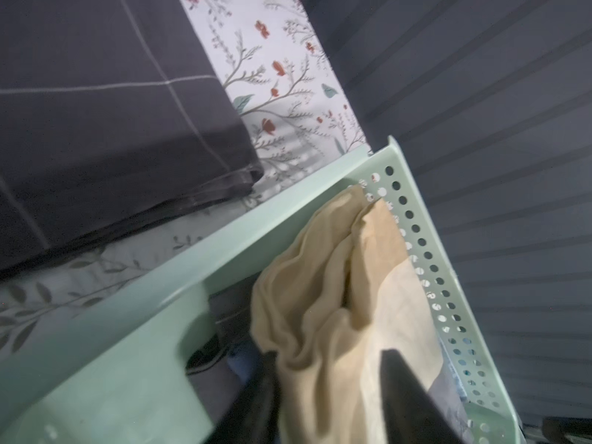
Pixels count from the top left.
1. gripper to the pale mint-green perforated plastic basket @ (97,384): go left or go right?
Easy: left.
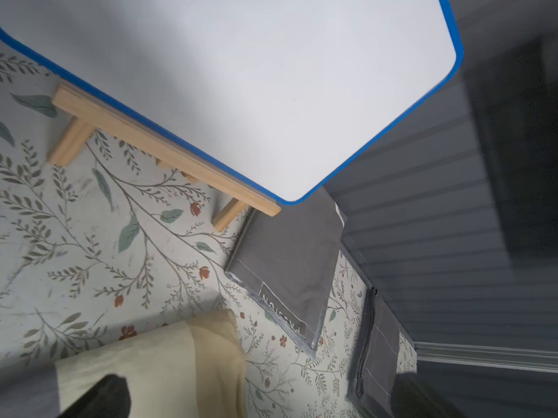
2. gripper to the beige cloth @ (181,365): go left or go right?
Easy: left.
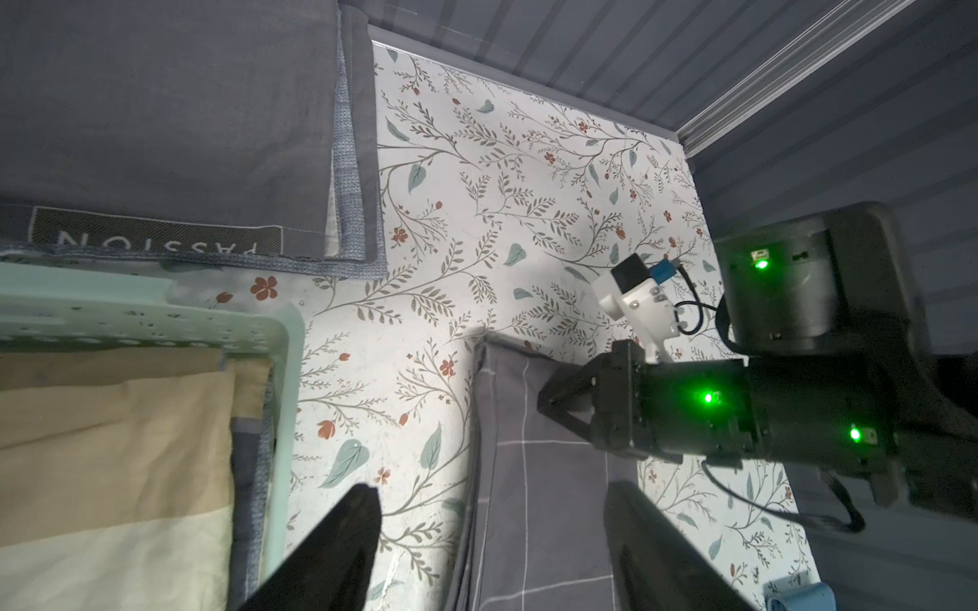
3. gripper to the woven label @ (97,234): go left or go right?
Easy: left.
